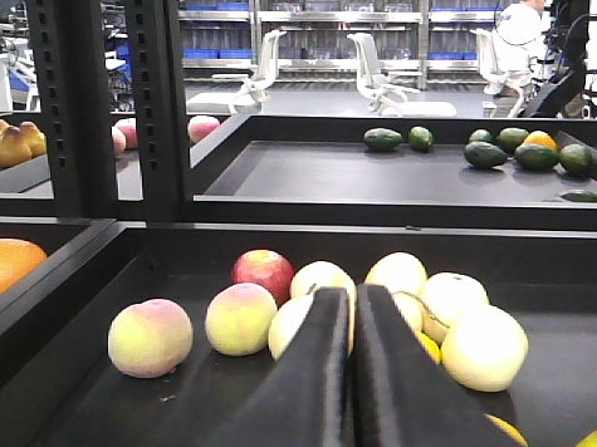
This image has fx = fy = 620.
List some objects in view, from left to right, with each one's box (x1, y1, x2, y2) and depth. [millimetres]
red apple: [231, 250, 295, 306]; 742 mm
green avocado: [363, 128, 403, 152]; 1509 mm
green avocado: [464, 142, 508, 170]; 1371 mm
orange fruit: [523, 131, 558, 151]; 1426 mm

